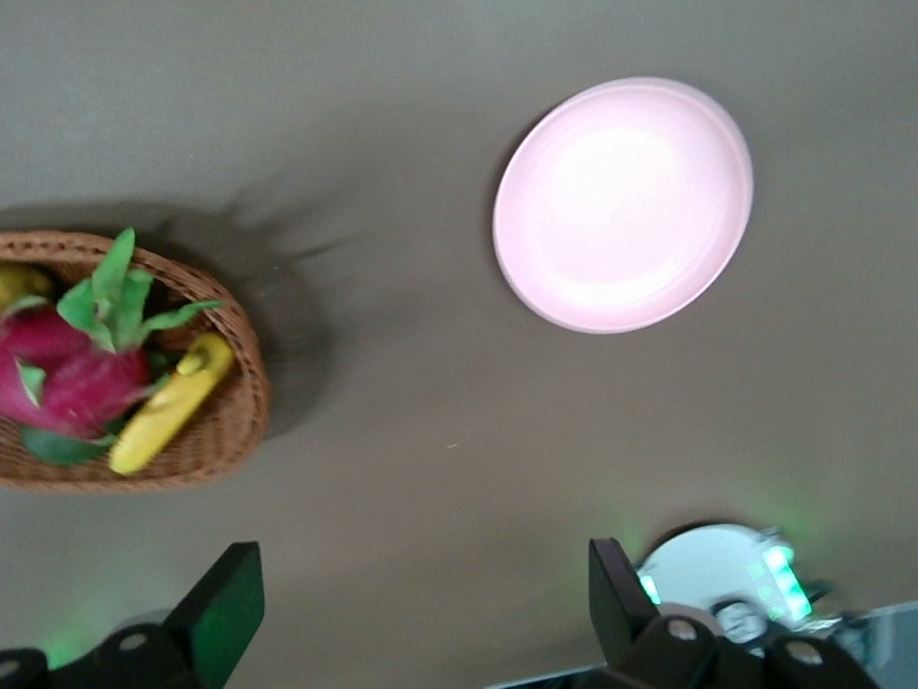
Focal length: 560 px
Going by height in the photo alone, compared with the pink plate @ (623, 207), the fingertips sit lower.
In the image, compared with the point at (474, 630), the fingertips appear higher.
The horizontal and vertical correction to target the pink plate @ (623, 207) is 6in right and 5in up.
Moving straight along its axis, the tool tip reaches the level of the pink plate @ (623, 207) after 12in.
